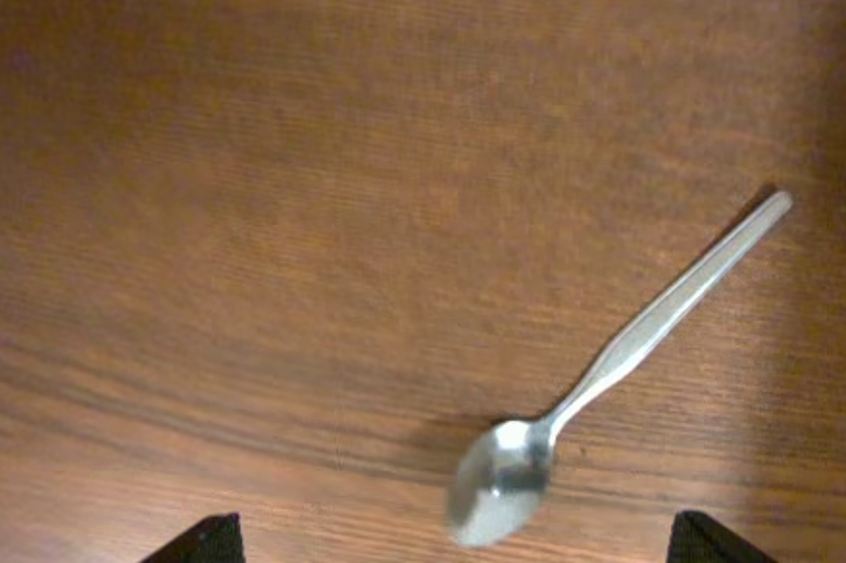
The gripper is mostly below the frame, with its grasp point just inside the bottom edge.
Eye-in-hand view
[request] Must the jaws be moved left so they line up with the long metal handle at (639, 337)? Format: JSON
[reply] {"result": false}
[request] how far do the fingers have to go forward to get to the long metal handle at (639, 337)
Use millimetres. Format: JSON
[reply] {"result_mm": 100}
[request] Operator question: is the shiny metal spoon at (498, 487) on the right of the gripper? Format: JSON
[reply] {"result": true}
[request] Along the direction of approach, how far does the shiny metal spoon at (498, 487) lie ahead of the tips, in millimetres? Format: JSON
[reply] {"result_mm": 83}
